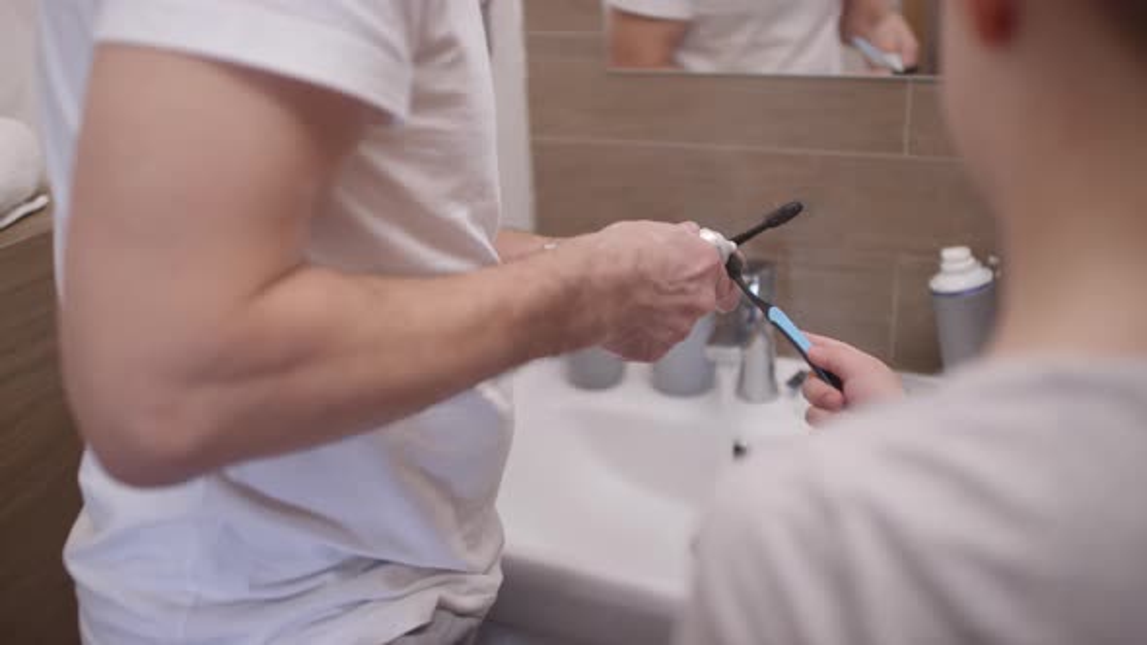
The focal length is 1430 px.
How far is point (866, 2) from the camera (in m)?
1.339
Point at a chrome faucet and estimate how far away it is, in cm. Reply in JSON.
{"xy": [749, 339], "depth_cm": 148.3}
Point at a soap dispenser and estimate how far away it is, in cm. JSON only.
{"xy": [963, 305], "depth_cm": 138.3}
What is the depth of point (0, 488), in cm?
126.1
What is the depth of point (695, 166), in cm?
151.6
